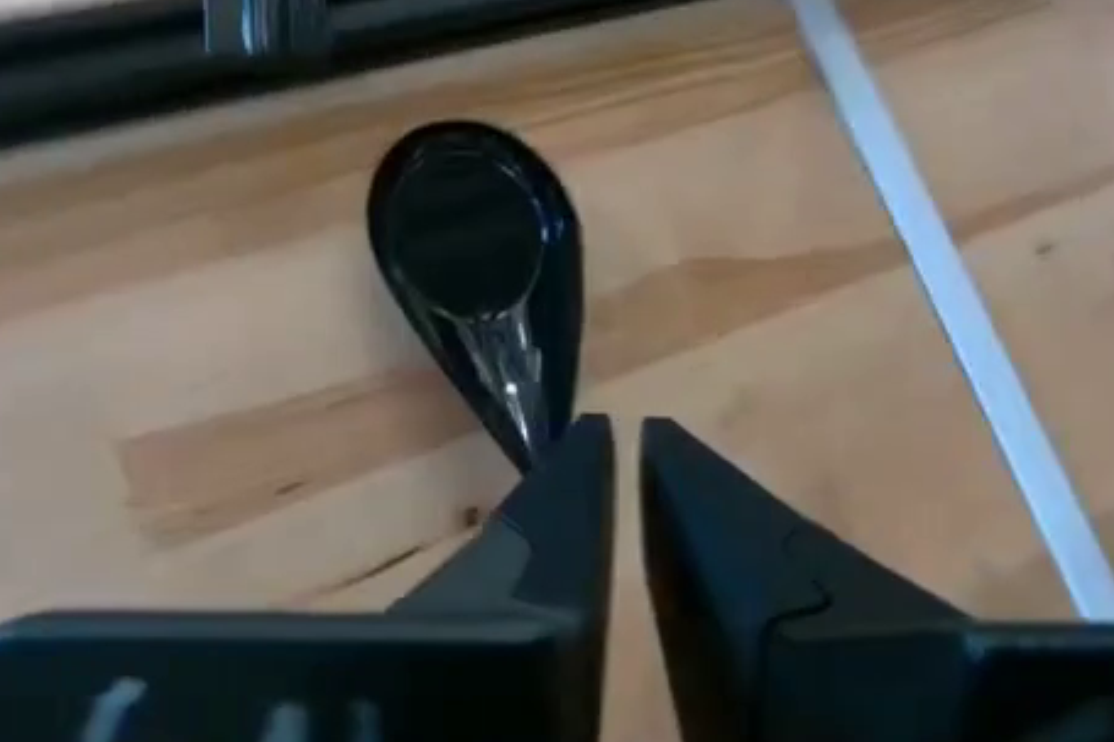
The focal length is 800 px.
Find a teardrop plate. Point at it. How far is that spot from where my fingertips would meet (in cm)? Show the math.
Where the fingertips would meet: at (640, 460), depth ~ 11.0 cm
Teardrop plate: at (471, 260), depth ~ 19.8 cm
Forward = object depth - fingertip depth = 19.8 - 11.0 = 8.8 cm
Right of the fingertips ~ -3.4 cm
Down from the fingertips ~ -3.4 cm
Total distance = sqrt(forward**2 + right**2 + down**2) = sqrt(8.8**2 + (-3.4)**2 + (-3.4)**2) = 10.0 cm
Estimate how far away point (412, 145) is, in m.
0.204
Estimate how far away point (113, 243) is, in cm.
19.0
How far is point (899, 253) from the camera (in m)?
0.246
